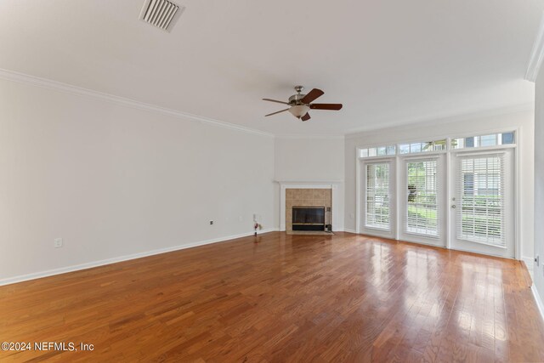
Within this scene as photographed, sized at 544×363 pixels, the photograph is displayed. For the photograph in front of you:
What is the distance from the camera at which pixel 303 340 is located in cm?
192

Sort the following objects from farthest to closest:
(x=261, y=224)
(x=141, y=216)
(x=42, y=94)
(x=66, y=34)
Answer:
(x=261, y=224) → (x=141, y=216) → (x=42, y=94) → (x=66, y=34)

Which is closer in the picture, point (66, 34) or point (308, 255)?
point (66, 34)

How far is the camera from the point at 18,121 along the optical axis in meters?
2.98

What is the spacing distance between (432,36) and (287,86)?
5.46 feet

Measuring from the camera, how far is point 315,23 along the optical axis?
1953 mm

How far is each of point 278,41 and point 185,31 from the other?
0.87 metres

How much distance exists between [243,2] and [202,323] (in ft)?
9.21

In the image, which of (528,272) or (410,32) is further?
(528,272)

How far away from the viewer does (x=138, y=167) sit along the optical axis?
399 centimetres

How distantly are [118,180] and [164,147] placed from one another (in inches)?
38.3

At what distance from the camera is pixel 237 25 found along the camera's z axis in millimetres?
1985

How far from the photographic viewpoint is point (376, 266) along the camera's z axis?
11.8 feet

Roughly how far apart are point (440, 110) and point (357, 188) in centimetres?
253

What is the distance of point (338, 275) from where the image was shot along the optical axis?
3248 mm

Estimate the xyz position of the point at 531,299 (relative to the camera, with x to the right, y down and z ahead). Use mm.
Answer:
(2998, 1364, 2590)

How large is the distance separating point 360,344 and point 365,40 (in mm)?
2756

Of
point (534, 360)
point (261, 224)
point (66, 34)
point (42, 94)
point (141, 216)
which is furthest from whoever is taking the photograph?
point (261, 224)

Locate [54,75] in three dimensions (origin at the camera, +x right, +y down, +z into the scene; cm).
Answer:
(-286, -140, 295)

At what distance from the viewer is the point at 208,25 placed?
78.9 inches

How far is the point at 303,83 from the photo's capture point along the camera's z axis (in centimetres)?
308

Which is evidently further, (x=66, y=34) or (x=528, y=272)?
(x=528, y=272)

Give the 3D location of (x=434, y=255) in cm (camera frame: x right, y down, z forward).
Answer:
(304, 138, 418)
